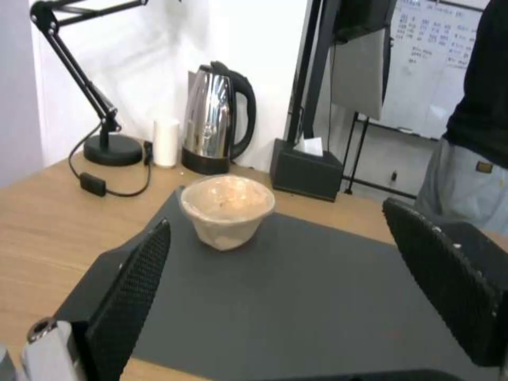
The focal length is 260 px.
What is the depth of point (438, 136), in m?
2.587
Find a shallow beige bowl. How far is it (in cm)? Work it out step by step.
Pixel: (226, 207)
Edge pixels: (212, 176), (249, 238)
Size in the image = sqrt((249 - 212)^2 + (238 - 176)^2) = 72 px
Actual size: about 13.8 cm
Distance from the camera = focal length * actual size / size in the image = 260 * 13.8 / 72 = 49.8 cm
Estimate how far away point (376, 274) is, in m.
0.535
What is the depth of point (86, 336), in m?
0.068
